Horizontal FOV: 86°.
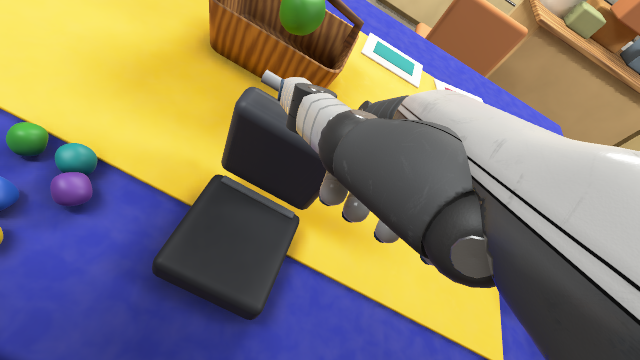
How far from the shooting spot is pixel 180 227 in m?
0.593

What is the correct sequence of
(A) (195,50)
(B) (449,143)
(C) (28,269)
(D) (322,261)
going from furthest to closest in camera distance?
(A) (195,50) > (D) (322,261) > (C) (28,269) > (B) (449,143)

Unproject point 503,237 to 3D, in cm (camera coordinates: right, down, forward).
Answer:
(4.4, 1.4, 8.3)

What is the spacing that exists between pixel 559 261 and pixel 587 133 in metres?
3.187

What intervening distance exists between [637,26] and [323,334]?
106.61 inches

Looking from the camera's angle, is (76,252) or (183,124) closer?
(76,252)

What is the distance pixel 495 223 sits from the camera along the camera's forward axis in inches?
3.39

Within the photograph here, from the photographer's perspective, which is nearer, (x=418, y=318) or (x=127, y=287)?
(x=127, y=287)

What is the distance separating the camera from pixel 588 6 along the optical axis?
86.30 inches

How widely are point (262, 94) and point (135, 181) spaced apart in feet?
1.086

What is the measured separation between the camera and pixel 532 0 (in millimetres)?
2334

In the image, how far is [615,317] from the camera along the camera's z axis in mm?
61

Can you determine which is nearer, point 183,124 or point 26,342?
point 26,342

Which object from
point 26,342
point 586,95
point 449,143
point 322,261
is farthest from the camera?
point 586,95

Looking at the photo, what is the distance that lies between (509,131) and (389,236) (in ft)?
0.510

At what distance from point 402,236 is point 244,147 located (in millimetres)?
501

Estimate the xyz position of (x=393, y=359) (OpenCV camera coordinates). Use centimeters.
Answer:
(14.7, 35.9, 68.6)

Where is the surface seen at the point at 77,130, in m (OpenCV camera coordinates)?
(-0.470, -0.096, 0.664)

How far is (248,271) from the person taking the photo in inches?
23.58

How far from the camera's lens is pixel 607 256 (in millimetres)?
66

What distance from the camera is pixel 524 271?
0.254 feet

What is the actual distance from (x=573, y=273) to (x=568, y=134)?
316.2cm

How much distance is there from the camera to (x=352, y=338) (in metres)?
0.674
